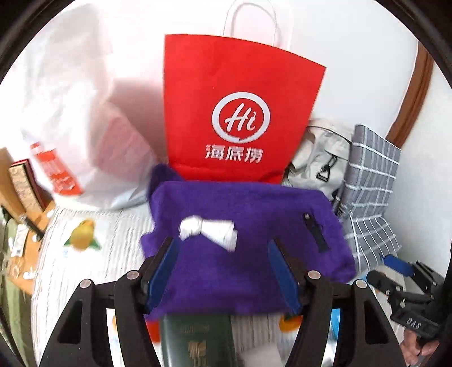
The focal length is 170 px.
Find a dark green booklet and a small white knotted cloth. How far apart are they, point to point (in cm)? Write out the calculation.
Dark green booklet: pixel (198, 339), depth: about 13.3 cm
Small white knotted cloth: pixel (209, 230), depth: about 27.2 cm
Gap across the image: about 9.3 cm
Depth gap = 27.2 - 13.3 = 13.9 cm
Straight-line distance = sqrt(gap across the image^2 + depth gap^2) = sqrt(9.3^2 + 13.9^2) = 16.7 cm
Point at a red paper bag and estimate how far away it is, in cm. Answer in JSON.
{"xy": [240, 113], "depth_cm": 22.7}
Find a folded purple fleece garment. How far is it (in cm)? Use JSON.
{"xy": [249, 223], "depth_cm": 30.2}
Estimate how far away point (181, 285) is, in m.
0.21
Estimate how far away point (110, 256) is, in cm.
22.4
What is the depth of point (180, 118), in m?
0.23
